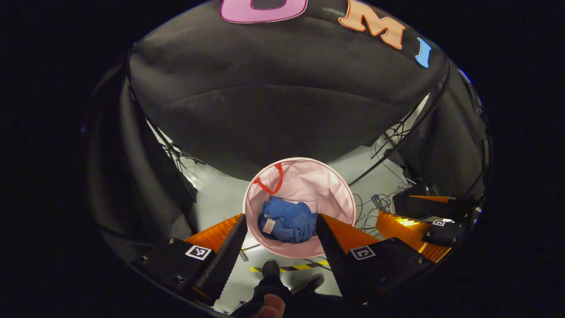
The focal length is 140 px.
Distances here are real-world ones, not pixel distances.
the spot at pixel (251, 250) to the spot at pixel (321, 104) dist: 87.0 cm
d(the spot at pixel (295, 65), the spot at pixel (312, 212)): 71.9 cm
the spot at pixel (214, 146) → the spot at pixel (367, 214) length: 113.1 cm
range to the spot at pixel (367, 214): 87.4 cm
the spot at pixel (214, 146) z-depth: 57.4 cm
